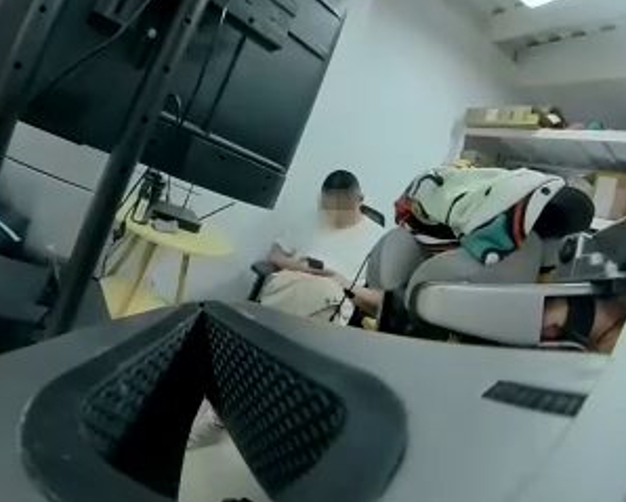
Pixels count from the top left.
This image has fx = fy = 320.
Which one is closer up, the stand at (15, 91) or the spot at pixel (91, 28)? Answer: the stand at (15, 91)
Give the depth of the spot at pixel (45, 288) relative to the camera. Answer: 56.8 centimetres
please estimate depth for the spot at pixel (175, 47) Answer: 39.7 centimetres
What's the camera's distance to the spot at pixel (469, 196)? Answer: 54.6 centimetres
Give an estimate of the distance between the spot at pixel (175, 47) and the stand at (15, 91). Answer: 26.5 centimetres
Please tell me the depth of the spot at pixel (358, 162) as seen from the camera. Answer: 200.5 centimetres
